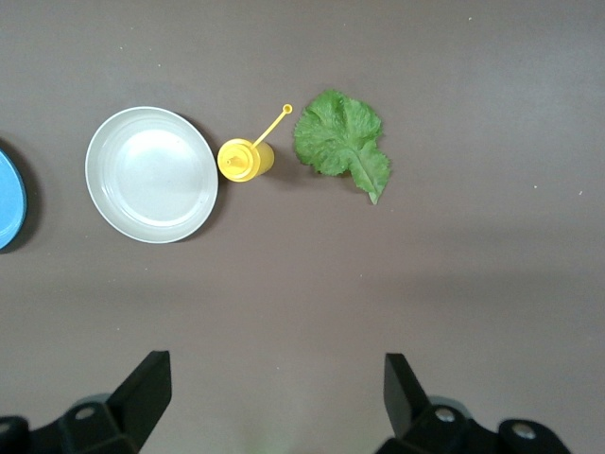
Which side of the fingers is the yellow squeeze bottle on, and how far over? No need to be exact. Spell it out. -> left by five centimetres
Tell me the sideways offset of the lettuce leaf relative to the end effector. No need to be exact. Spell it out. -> right by six centimetres
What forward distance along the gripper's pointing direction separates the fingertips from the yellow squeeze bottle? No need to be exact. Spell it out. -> twenty-four centimetres
